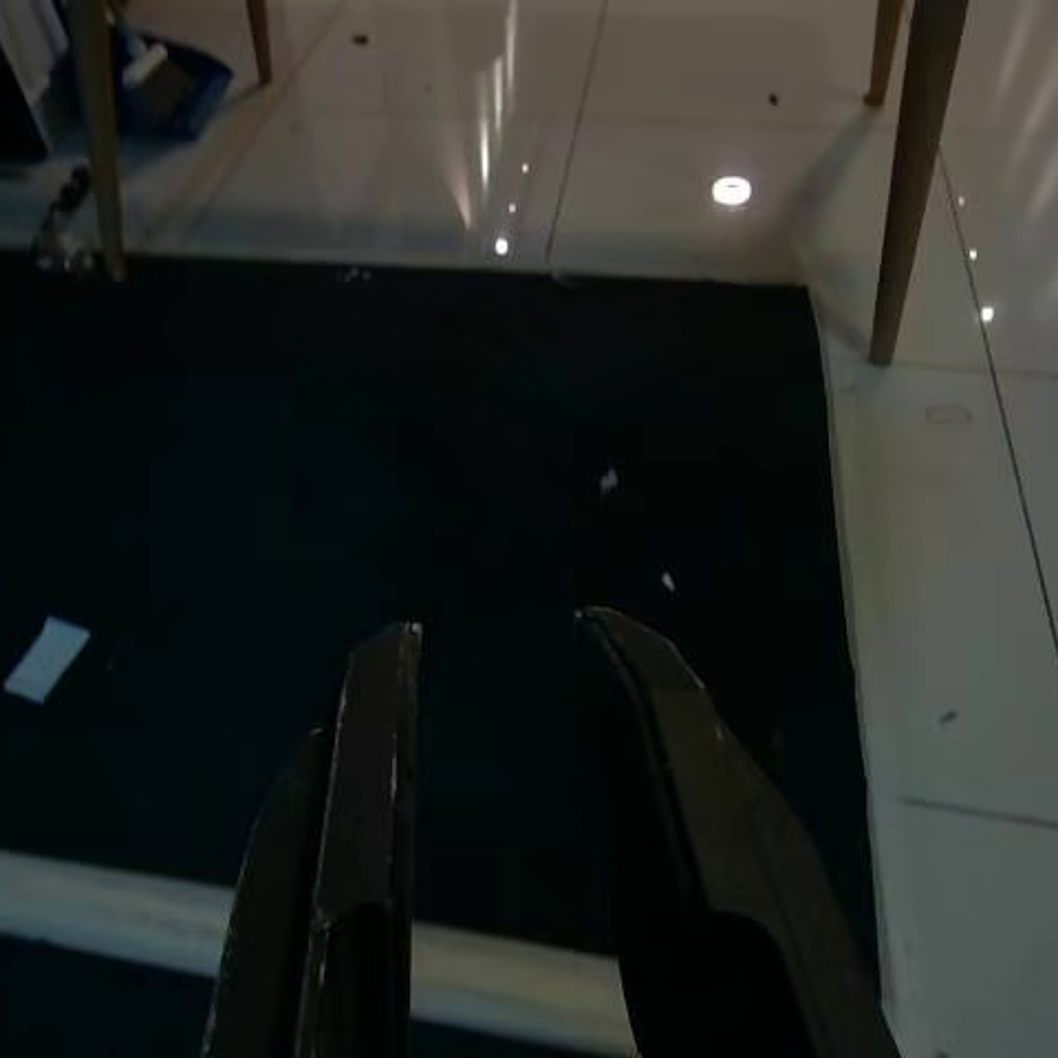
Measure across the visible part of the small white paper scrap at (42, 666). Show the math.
Real size ~ 8.3 cm
Endpoints: (23, 696), (70, 625)
Apparent size = sqrt((70 - 23)**2 + (696 - 625)**2) = 85 px
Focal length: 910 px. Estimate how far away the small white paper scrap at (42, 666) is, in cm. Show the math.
Distance from the camera = focal length * real size / apparent size = 910 * 8.3 / 85 = 88.9 cm
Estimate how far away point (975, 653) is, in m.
0.827
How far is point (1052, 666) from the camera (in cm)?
81.4
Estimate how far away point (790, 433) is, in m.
1.006
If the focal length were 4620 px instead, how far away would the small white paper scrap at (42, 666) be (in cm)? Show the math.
Distance from the camera = focal length * real size / apparent size = 4620 * 8.3 / 85 = 451.1 cm
